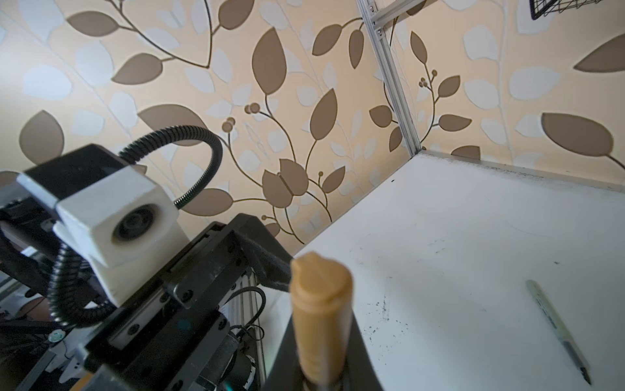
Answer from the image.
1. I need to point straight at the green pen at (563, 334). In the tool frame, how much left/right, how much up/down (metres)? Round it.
Right: 0.32 metres and down: 0.20 metres
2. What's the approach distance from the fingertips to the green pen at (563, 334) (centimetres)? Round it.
12 centimetres
